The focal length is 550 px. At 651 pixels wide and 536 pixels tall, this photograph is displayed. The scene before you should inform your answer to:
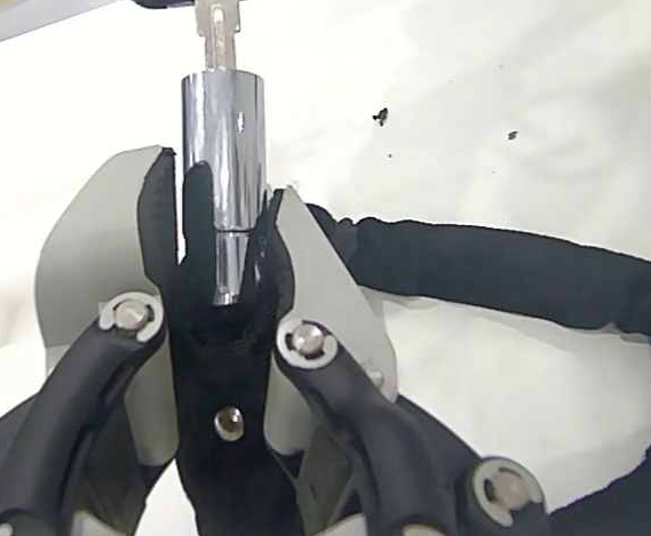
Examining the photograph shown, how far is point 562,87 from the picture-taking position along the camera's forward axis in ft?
1.052

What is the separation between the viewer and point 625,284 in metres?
0.210

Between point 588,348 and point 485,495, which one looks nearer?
point 485,495

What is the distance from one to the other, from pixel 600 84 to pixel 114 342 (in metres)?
0.315

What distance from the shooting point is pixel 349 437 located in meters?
0.082

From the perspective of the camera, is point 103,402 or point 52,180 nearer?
point 103,402

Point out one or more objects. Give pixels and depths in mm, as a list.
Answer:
- key (220, 30): 118 mm

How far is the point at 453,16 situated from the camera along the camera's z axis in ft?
1.274

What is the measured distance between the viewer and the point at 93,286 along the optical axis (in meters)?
0.099

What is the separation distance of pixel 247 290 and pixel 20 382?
16.0cm

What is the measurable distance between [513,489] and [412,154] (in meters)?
0.249

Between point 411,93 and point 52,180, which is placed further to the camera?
point 411,93

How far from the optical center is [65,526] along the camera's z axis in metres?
0.068

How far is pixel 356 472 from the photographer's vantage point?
3.15 inches

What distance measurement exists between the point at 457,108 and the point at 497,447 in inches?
7.70

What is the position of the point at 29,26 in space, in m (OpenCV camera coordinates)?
(-1.362, -1.116, 2.242)

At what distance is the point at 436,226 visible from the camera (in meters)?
0.249

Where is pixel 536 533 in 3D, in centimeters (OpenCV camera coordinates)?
(2.7, 3.4, 7.9)
